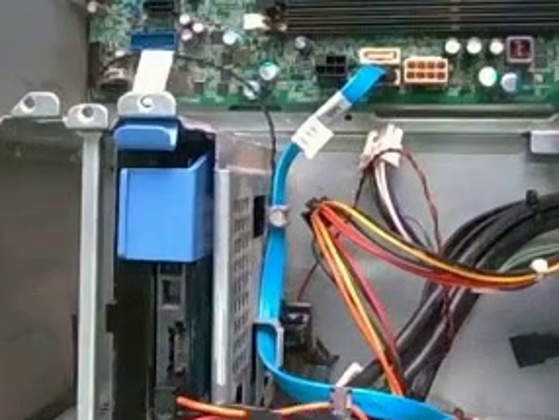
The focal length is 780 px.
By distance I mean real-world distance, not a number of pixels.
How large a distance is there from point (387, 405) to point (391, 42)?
0.552 feet

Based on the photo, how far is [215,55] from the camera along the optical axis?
1.174 ft

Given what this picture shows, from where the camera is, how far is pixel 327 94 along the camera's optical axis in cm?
35.2

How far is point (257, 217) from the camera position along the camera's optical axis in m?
0.284

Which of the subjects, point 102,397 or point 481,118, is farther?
point 481,118

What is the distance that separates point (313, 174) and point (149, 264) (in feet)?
0.498

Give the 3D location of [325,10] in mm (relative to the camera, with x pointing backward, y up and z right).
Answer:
(-344, 90, 21)

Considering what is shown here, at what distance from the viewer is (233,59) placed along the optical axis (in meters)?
0.357

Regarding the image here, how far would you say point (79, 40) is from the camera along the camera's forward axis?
0.363 metres

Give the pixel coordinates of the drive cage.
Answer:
[16,313]

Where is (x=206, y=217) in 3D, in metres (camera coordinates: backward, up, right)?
(-0.227, -0.002, -0.022)

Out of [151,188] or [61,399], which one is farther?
[61,399]

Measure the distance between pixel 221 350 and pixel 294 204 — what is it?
0.142 metres

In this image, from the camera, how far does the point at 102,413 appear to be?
0.231 metres

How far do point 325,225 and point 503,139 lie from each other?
9.7 cm

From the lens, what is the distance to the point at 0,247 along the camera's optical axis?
296 millimetres

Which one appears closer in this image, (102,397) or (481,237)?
(102,397)

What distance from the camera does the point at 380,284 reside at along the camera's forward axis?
1.181ft
